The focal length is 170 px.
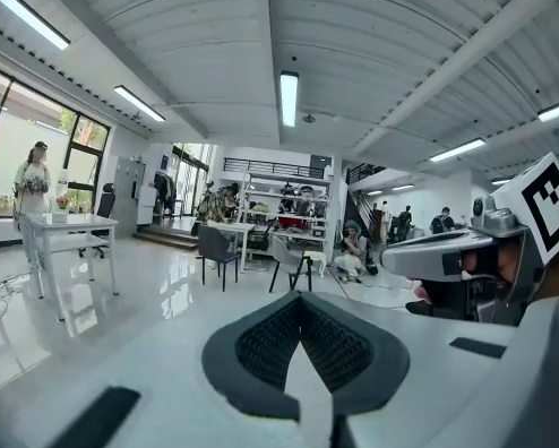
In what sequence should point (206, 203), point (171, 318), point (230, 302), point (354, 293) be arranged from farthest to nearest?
point (206, 203) → point (354, 293) → point (230, 302) → point (171, 318)

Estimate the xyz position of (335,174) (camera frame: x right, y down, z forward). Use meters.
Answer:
(1.333, -1.175, 3.835)

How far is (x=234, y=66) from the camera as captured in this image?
5.452ft

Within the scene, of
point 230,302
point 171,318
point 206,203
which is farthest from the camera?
point 206,203

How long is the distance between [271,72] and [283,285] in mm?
2795

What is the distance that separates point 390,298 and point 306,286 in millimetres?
1270

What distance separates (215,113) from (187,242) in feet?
9.412

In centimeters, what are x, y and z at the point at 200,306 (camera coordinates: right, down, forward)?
(-84.4, 88.1, 170.3)

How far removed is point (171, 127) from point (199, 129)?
1.037m

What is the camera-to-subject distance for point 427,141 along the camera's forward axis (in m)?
2.566

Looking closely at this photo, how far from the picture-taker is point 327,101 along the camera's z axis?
2204 mm

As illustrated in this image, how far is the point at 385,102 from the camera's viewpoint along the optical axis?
1878 millimetres

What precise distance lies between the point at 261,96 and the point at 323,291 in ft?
10.345

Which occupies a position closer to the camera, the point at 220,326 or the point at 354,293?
the point at 220,326

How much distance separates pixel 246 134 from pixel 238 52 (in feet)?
8.047

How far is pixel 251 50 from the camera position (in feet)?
4.539

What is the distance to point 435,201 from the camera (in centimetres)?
409.9

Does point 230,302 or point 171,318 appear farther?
point 230,302

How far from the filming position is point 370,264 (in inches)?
120.30

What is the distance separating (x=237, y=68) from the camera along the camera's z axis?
1.701 meters

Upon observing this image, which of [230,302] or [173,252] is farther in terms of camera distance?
[173,252]

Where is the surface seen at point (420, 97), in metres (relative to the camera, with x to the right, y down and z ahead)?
(1.732, -1.554, 1.376)

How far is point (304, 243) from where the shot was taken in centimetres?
414.2
